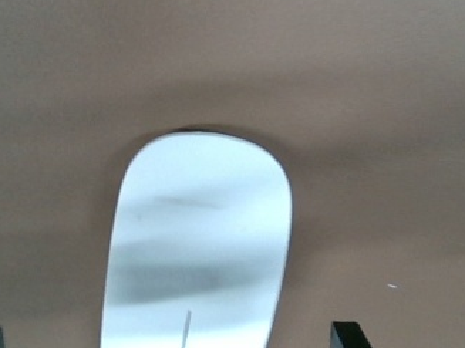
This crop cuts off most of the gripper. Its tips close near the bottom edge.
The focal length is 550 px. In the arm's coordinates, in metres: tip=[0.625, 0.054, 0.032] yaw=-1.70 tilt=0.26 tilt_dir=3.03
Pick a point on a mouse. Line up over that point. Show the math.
Mouse: pixel (202, 223)
Going straight down, the gripper lands at: (174, 275)
Gap right in the picture: about 0.011 m
Gap up in the picture: about 0.020 m
Picture right, in the arm's axes = (cos(yaw), sin(yaw)) = (cos(-1.70), sin(-1.70)) = (-0.129, -0.992)
Picture up, in the arm's axes = (-sin(yaw), cos(yaw)) = (0.992, -0.129)
Move = gap right * picture right + gap up * picture up = 0.011 * (-0.129, -0.992) + 0.020 * (0.992, -0.129) = (0.018, -0.013) m
Goal = tip + move = (0.625, 0.054) + (0.018, -0.013) = (0.643, 0.041) m
Length of the move = sqrt(0.018^2 + (-0.013)^2) = 0.022 m
Lined up before the move (within 0.02 m)? 0.022 >= 0.02, so no
